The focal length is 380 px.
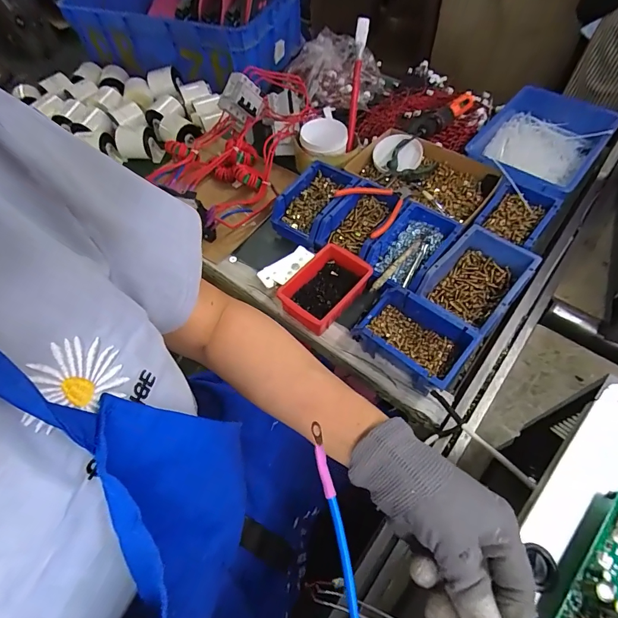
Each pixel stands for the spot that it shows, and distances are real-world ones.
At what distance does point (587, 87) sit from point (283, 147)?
2.957ft

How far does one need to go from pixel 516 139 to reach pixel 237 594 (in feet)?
2.980

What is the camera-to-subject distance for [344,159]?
77.2 centimetres

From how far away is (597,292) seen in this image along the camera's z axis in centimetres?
67.3

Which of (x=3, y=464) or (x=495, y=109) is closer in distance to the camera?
(x=3, y=464)

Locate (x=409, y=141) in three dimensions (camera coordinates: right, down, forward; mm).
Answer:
(206, -343, 777)

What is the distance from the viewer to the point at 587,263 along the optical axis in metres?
0.688

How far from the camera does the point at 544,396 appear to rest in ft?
1.913

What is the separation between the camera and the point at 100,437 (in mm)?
181

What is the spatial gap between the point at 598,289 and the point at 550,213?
15.9 centimetres

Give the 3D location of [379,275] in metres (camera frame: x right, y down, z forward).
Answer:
(0.119, -0.057, 0.646)

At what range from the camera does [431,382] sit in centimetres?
51.0

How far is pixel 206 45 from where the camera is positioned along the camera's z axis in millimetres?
1007

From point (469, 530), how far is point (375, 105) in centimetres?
92.9

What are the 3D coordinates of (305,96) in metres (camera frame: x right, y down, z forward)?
(-0.009, -0.469, 0.840)

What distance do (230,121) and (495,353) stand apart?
74.8 cm

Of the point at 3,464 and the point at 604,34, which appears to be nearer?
the point at 3,464

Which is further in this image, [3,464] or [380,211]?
[380,211]

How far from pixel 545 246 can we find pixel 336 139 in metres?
0.451

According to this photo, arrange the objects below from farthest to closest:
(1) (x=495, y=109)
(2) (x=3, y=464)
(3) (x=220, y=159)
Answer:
(1) (x=495, y=109)
(3) (x=220, y=159)
(2) (x=3, y=464)

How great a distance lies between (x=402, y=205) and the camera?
26.76 inches

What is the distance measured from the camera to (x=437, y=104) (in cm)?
92.7

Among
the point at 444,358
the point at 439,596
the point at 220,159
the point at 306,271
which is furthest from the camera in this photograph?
the point at 220,159
